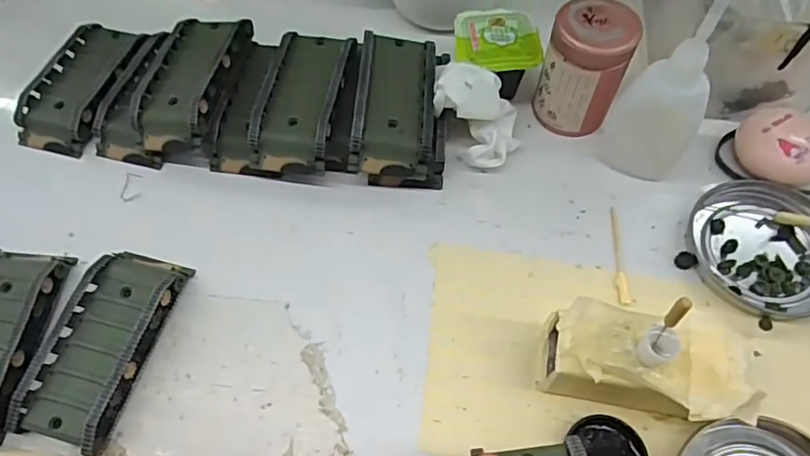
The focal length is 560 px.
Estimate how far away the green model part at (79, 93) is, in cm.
35.3
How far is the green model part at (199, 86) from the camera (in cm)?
33.9
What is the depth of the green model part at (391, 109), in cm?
32.8
